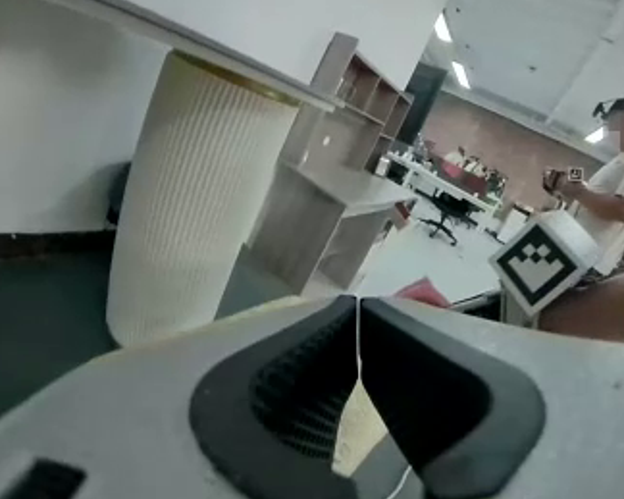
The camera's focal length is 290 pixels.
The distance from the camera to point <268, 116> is 0.48 m.
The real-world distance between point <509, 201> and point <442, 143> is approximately 1.78 m.
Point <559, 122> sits 4.10 m from the camera.
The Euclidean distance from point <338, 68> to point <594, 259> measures 1.16 m.
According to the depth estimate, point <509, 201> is 4.82 m from the camera.
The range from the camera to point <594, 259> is 0.18 m.
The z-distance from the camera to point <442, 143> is 5.18 m.
